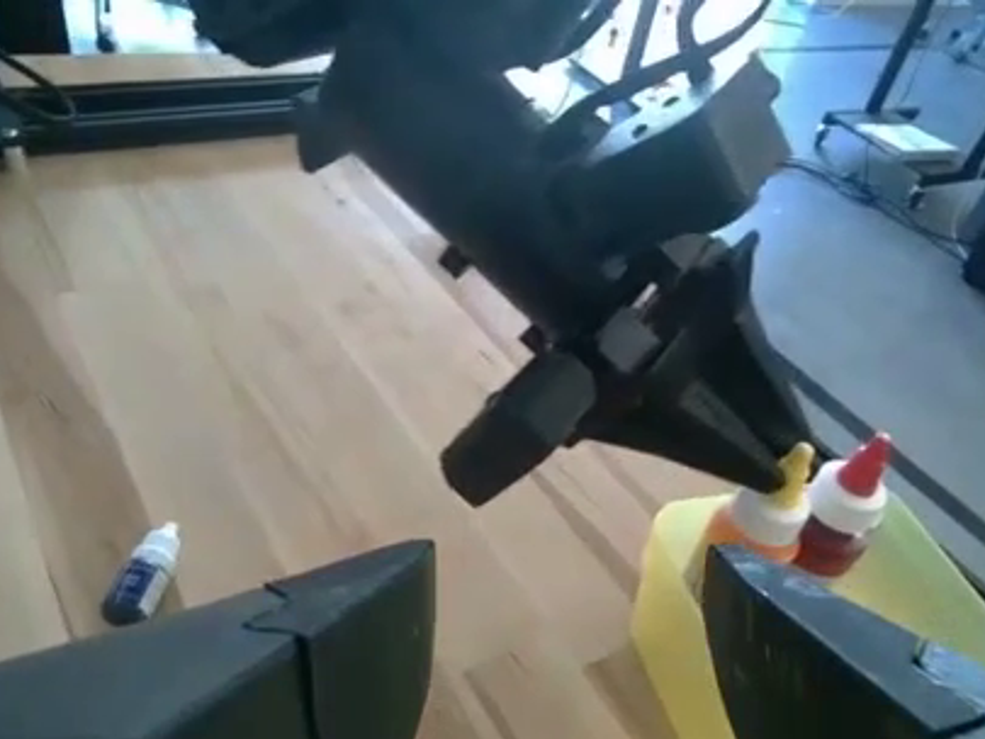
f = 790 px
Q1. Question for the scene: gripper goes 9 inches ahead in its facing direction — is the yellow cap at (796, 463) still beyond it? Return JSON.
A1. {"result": false}

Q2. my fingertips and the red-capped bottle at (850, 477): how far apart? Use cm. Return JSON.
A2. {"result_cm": 23.0}

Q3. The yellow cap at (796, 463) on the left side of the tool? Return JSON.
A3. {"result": false}

